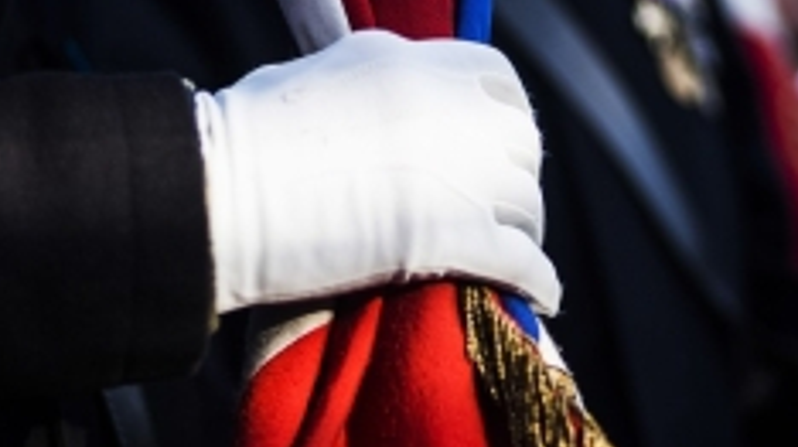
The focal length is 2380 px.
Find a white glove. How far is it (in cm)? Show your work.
Position in the image: (373, 175)
Edge pixels: (206, 182), (537, 165)
Span in the image = sqrt((537 - 206)^2 + (182 - 165)^2) = 331 px
Real span: about 9.9 cm
Distance = focal length * real span / span in the image = 2380 * 9.9 / 331 = 71.2 cm
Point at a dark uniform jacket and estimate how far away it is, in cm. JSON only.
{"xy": [622, 278], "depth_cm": 120.2}
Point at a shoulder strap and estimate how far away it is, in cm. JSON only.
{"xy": [605, 114], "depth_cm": 126.8}
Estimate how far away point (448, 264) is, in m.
0.718
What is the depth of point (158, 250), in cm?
68.2
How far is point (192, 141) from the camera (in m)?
0.692
